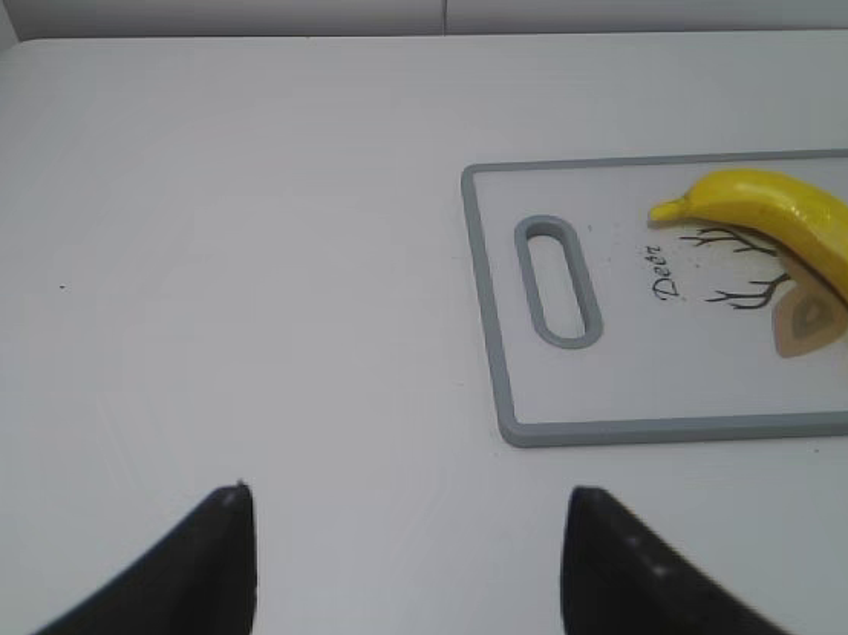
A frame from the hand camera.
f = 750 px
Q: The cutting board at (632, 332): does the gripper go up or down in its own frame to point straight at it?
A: down
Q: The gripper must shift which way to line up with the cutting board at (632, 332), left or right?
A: right
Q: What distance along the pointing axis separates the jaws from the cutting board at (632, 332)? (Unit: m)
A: 0.302
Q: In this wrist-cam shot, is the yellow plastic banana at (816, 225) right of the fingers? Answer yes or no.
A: Yes
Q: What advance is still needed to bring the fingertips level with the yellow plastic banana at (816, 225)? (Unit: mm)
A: 336
